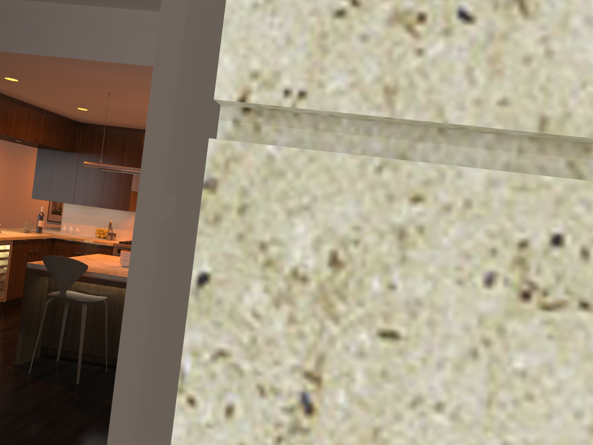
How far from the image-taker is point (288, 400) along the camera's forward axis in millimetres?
247

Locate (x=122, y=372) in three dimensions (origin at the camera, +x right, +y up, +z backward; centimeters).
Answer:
(-11, -10, -34)

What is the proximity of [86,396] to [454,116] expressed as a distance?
442cm

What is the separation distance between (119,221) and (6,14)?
13.9 feet

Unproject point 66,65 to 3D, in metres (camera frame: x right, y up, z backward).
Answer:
(-1.85, 1.27, -4.14)

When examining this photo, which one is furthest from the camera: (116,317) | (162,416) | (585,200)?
(116,317)

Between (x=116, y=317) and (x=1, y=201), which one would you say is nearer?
(x=116, y=317)

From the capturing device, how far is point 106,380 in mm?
4451

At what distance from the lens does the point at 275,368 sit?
247 millimetres

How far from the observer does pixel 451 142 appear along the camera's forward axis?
0.25 meters

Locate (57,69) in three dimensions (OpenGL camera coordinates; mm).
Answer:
(-2028, 1292, -4349)

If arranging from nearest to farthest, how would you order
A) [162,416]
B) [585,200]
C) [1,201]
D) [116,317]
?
[585,200] → [162,416] → [116,317] → [1,201]

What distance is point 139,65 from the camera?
3.86 meters

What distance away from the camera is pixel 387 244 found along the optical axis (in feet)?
0.79

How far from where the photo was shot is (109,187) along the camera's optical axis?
7561mm

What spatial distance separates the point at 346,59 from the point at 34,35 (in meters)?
4.42

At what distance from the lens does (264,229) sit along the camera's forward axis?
248mm

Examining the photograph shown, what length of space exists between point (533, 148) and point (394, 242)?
0.27 feet

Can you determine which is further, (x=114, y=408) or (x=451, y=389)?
(x=114, y=408)

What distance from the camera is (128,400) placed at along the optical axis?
1.10 feet

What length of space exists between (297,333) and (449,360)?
71 mm

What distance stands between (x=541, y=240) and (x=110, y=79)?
15.5 feet

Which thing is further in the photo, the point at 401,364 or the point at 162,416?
the point at 162,416
